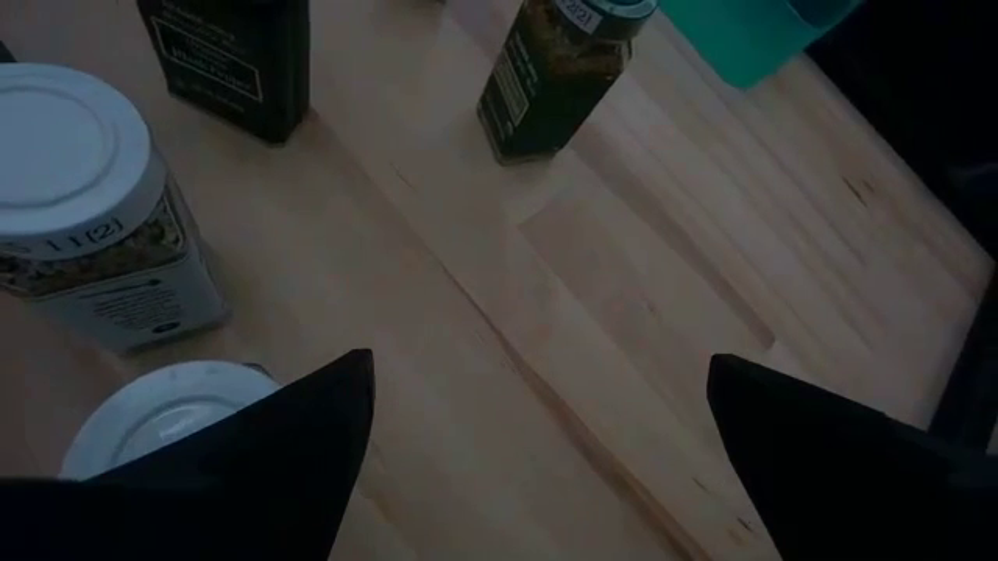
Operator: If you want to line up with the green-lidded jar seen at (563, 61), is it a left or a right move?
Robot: right
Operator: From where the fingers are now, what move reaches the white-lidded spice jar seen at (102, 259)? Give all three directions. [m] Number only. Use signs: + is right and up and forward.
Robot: (-0.111, 0.017, 0.024)
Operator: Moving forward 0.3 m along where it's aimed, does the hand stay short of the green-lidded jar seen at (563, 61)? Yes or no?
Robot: No
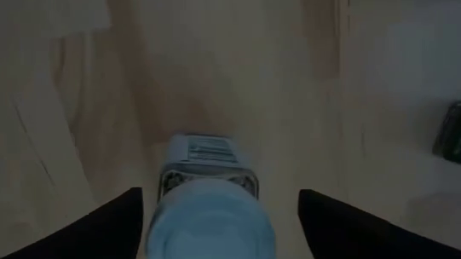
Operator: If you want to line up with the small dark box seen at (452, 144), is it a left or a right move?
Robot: right
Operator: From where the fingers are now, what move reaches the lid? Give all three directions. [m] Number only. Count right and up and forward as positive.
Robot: (-0.007, -0.003, -0.020)
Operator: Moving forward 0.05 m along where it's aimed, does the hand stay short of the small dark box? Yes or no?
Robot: Yes
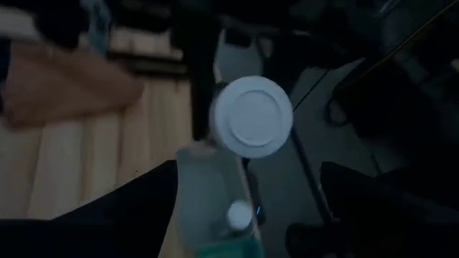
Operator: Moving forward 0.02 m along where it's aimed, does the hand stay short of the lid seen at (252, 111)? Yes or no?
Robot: Yes
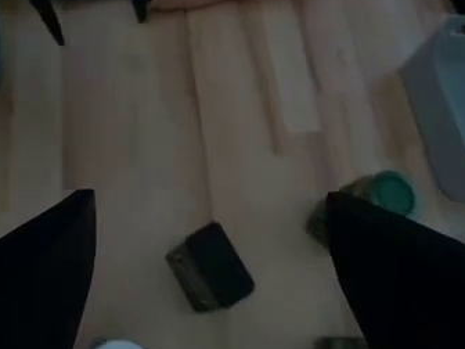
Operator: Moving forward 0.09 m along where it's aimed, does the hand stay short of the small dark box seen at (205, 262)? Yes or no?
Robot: Yes
